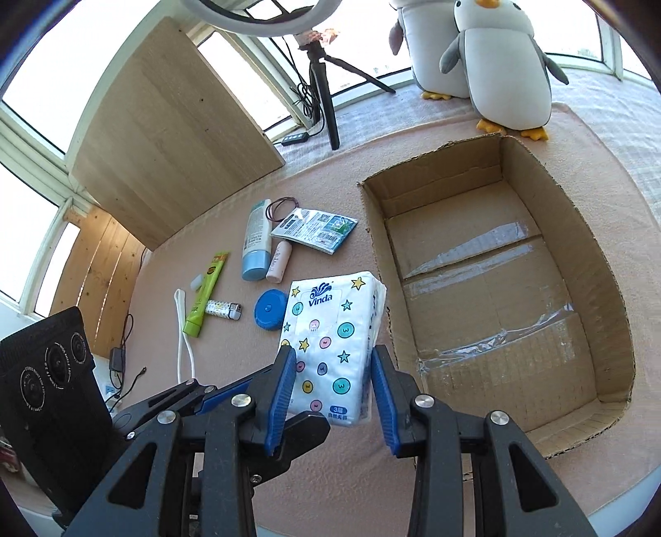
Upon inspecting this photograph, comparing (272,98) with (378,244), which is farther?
(272,98)

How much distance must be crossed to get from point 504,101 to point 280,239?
361 mm

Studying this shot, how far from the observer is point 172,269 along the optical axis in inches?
20.63

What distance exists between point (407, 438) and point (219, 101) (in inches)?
19.79

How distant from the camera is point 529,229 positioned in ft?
0.612

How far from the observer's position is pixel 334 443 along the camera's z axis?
0.687 ft

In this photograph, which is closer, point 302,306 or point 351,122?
point 302,306

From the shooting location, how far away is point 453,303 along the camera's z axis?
207 millimetres

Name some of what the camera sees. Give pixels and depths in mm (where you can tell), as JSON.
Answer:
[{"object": "tissue pack", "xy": [331, 339], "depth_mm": 111}, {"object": "cardboard box", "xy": [612, 314]}]

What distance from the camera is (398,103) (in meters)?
0.370

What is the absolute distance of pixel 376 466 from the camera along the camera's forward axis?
0.184 m

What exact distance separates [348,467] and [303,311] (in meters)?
0.172

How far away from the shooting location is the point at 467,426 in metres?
0.064

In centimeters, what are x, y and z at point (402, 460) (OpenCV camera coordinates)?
(6.1, 14.9, 17.6)

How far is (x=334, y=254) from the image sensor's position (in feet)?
0.972

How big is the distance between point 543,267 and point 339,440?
24.8 centimetres

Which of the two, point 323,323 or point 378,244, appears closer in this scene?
point 323,323

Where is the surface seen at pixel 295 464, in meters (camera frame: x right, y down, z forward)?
(-0.038, 0.184, 0.217)
